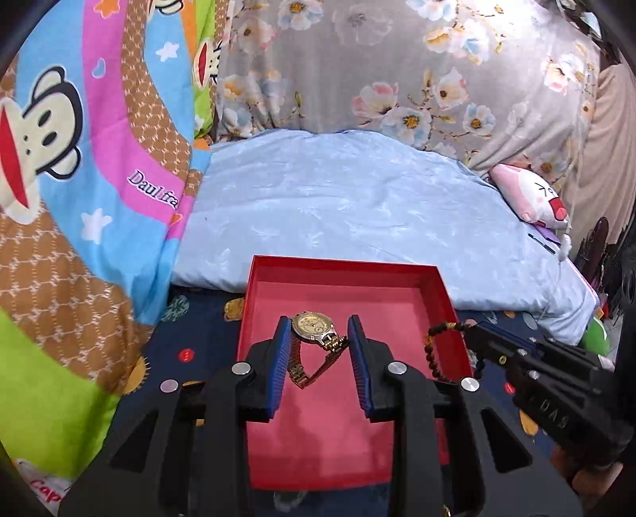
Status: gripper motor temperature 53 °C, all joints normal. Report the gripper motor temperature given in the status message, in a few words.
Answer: 53 °C
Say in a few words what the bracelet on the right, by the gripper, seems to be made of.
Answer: Dark brown beads, possibly wood
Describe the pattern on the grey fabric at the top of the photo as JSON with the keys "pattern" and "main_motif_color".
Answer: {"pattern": "floral", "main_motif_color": "white"}
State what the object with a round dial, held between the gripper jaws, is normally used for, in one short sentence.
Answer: It is worn on the wrist to tell the time.
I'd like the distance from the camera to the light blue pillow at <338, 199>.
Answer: 52 centimetres
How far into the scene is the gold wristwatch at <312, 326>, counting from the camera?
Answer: 12 centimetres
